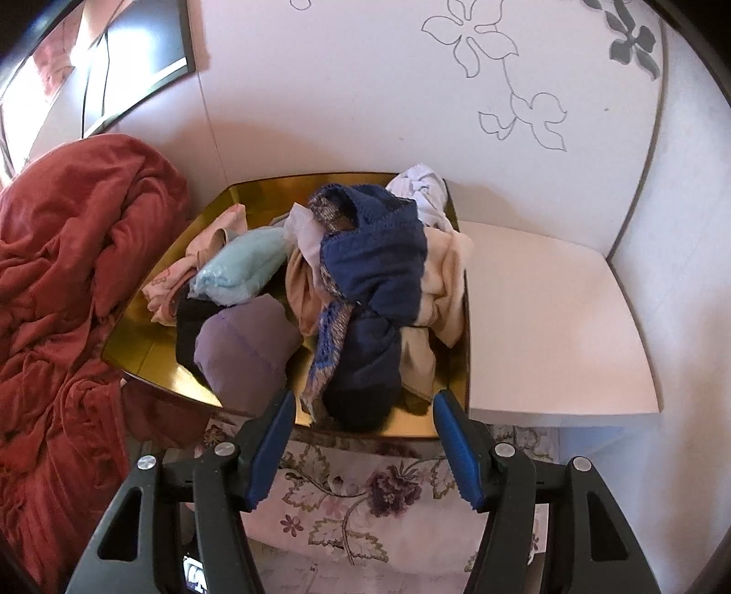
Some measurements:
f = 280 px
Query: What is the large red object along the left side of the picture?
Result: It is a large piece of red fabric, heaped in loose folds.
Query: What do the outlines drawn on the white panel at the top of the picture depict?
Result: Flower shapes
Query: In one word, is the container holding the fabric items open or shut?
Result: Open
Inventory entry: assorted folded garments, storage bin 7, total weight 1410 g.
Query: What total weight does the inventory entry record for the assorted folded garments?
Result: The inventory entry records a total weight of 1410 g.
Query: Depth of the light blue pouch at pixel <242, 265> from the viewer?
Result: 17.4 centimetres or so.
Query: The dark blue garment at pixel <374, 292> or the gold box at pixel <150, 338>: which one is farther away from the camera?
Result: The gold box, it's more distant.
